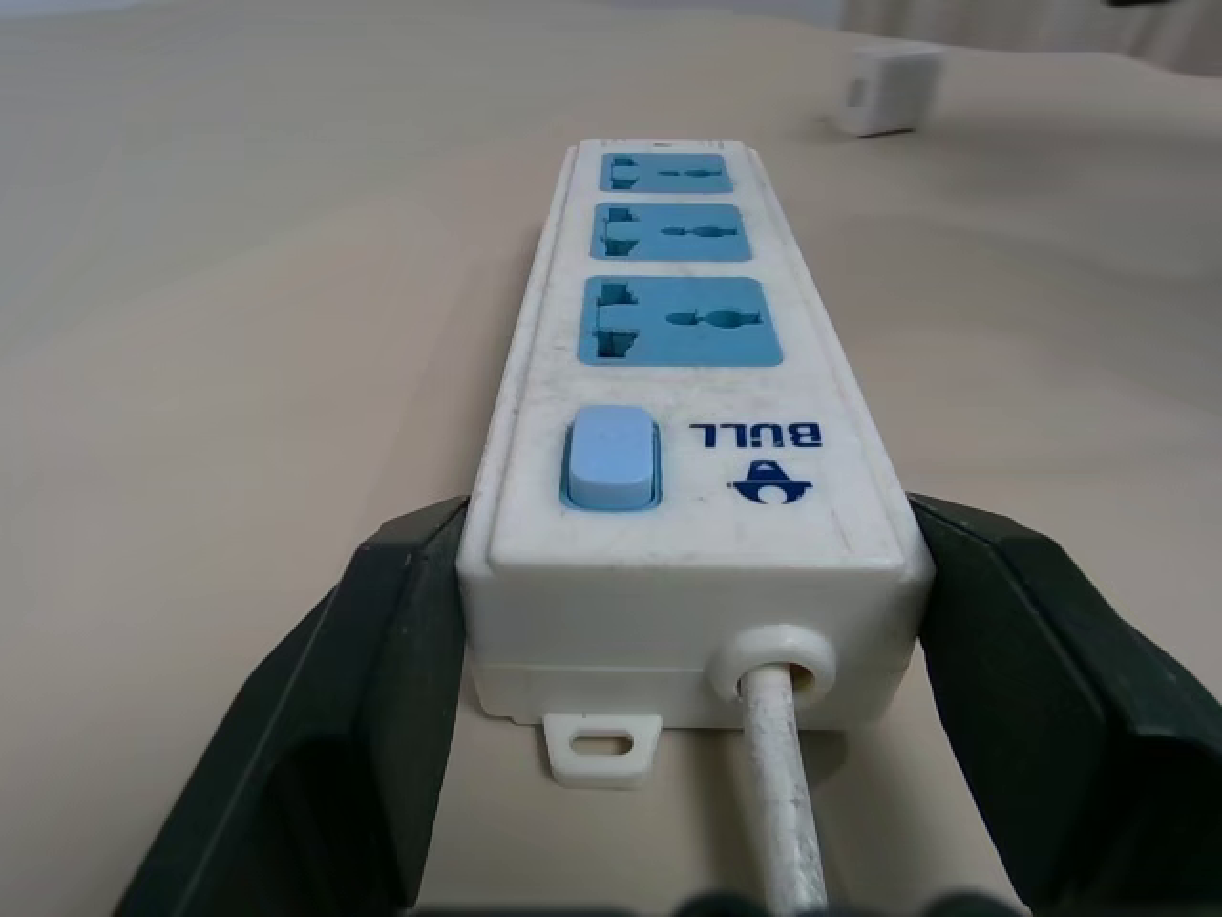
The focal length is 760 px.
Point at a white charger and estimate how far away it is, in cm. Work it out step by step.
Location: (894, 90)
Endpoints: (888, 44), (888, 132)
Size in the image = 132 - 44 = 88 px
True size ≈ 3.9 cm
Depth = focal length × true size / size in the image = 760 × 3.9 / 88 = 33.7 cm
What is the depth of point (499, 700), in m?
0.103
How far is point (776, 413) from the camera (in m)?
0.110
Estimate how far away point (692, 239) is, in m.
0.163
